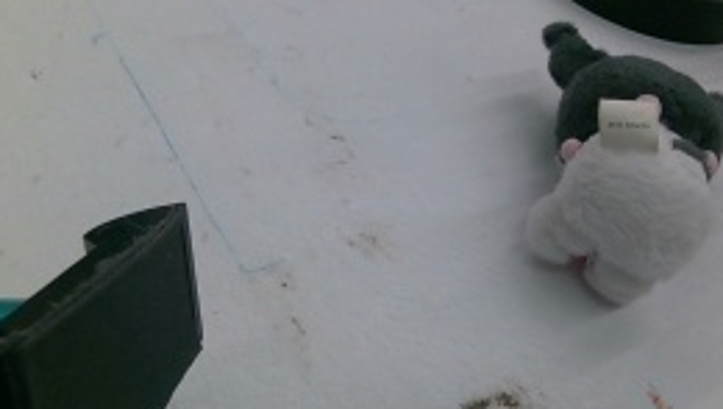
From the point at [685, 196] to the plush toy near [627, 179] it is 19 millimetres.
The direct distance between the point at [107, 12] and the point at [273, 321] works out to 184 millimetres.
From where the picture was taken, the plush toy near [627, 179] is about 176 millimetres away.
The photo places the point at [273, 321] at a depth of 185 millimetres.
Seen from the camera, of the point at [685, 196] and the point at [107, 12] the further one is the point at [107, 12].
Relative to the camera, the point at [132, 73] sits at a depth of 258 millimetres.
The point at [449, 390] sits 176 millimetres from the camera.
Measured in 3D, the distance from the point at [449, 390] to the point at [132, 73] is 182 millimetres.
